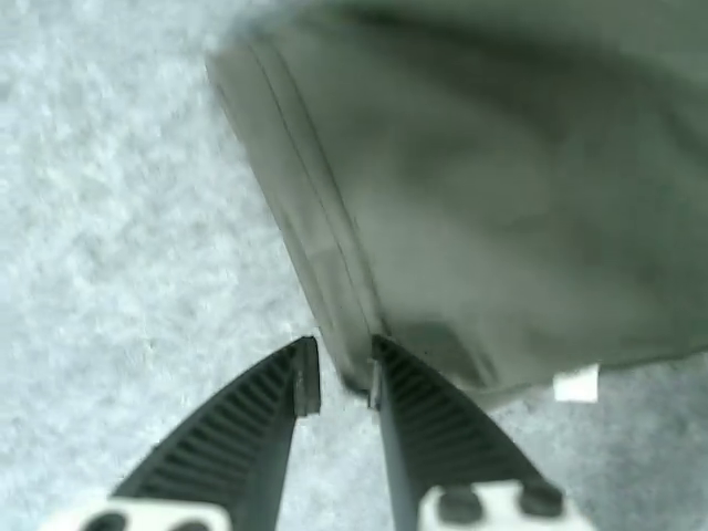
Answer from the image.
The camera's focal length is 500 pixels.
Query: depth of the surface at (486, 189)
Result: approximately 17.5 cm
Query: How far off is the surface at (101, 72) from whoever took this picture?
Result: approximately 17.1 cm
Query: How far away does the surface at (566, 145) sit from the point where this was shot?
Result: approximately 17.1 cm
